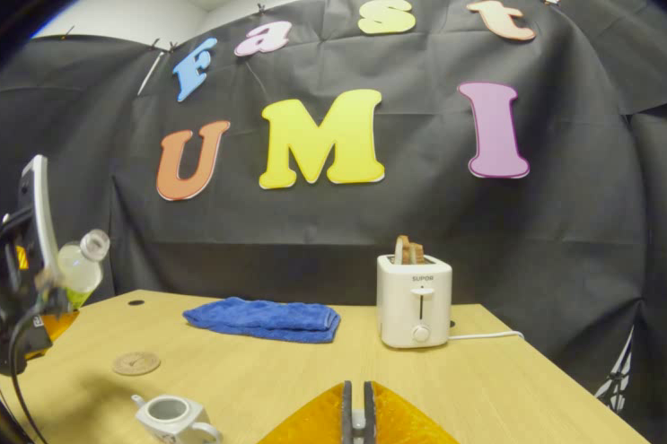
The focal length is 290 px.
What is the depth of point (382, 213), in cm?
70.9
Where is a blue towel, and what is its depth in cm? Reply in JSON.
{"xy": [285, 321], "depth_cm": 57.4}
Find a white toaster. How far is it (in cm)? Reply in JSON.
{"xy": [414, 285], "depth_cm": 47.5}
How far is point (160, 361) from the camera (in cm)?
37.4
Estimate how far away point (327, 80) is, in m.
0.707
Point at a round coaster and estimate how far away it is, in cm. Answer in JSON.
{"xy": [138, 361], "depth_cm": 34.8}
